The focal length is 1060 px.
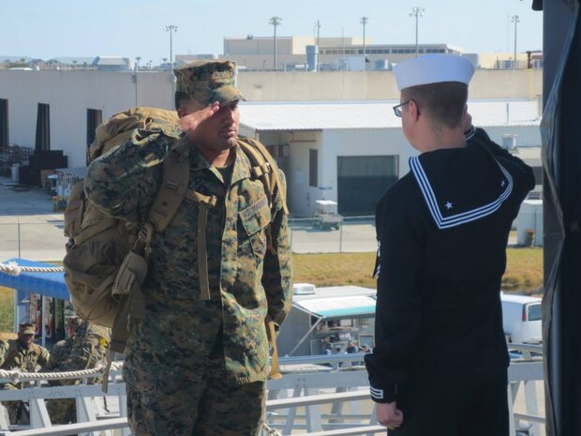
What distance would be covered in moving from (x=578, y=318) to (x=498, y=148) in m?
0.61

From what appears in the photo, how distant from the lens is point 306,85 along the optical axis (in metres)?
48.5

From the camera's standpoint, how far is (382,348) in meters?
3.09

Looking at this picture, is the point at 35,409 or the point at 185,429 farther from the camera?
the point at 35,409

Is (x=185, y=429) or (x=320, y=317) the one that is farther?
(x=320, y=317)

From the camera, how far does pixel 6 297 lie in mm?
23156

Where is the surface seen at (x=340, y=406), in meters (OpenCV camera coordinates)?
(0.35, 1.32, 7.41)

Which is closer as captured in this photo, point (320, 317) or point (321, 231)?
point (320, 317)

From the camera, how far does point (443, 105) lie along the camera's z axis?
3174mm

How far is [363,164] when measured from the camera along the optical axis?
3938 centimetres

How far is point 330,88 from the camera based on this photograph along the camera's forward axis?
160 feet

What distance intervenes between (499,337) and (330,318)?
14.0m

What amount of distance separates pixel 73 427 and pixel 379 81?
4639cm

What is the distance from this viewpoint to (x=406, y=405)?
3158 mm

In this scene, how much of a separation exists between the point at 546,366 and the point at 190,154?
4.50 feet

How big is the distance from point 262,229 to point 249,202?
0.36 ft

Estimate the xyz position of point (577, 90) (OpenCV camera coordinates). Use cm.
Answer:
(87, -38, 319)

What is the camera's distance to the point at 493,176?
3285mm

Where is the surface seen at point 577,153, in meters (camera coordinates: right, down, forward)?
(0.87, -0.20, 3.20)

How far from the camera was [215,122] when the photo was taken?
3627 millimetres

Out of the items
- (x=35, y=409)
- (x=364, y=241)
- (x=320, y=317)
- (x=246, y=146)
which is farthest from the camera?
(x=364, y=241)

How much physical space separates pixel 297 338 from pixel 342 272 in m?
7.64

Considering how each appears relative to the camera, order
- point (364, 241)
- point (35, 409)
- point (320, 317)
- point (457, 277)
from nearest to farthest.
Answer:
1. point (457, 277)
2. point (35, 409)
3. point (320, 317)
4. point (364, 241)
